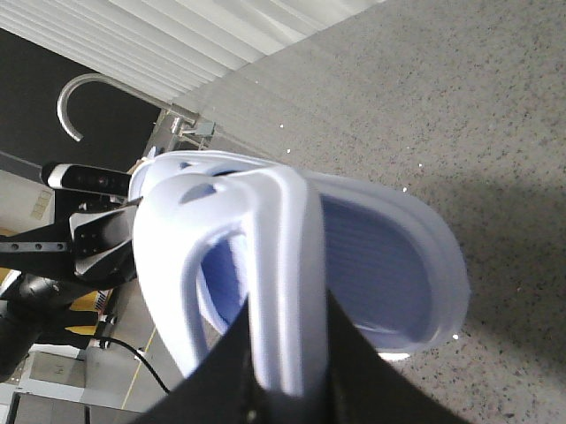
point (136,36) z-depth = 49.1 inches
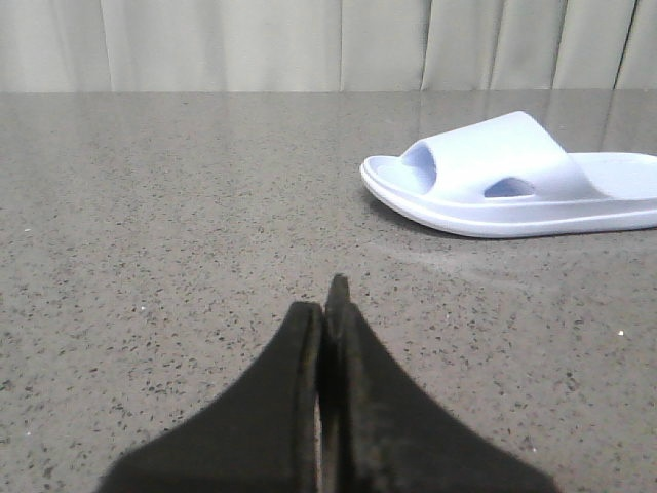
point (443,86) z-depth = 28.9 inches
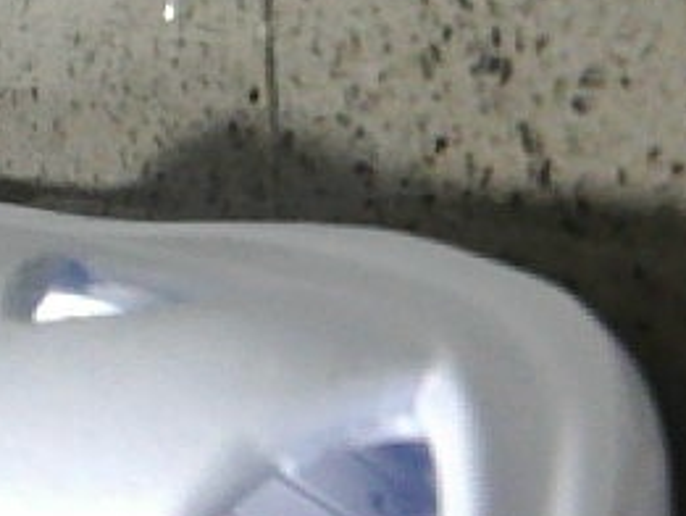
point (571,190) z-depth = 5.2 inches
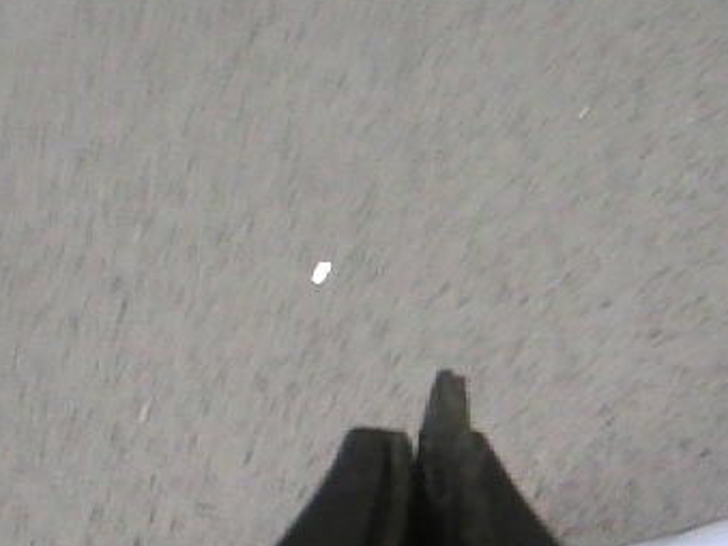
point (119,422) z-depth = 15.0 inches
